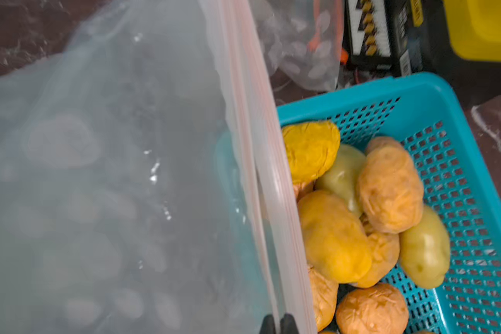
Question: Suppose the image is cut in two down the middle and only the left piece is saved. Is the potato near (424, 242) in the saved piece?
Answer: No.

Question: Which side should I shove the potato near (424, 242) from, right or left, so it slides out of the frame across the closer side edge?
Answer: Left.

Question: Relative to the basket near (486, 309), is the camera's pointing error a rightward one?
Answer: No.

